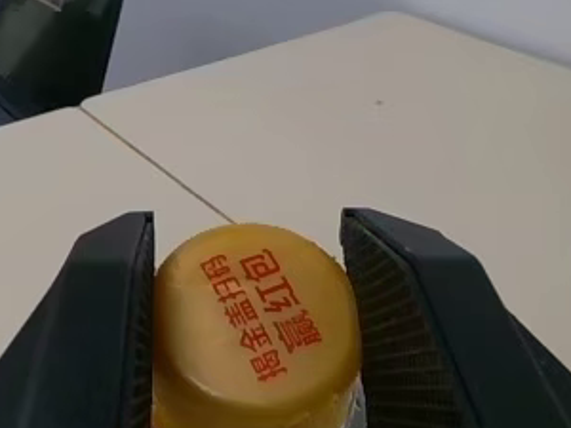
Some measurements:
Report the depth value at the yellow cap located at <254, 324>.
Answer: Roughly 0.087 metres
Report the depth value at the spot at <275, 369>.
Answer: Roughly 0.084 metres
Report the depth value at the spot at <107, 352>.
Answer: Roughly 0.067 metres
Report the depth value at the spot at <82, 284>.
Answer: Roughly 0.075 metres
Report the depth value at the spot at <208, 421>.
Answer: Roughly 0.085 metres
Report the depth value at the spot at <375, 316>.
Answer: Roughly 0.091 metres
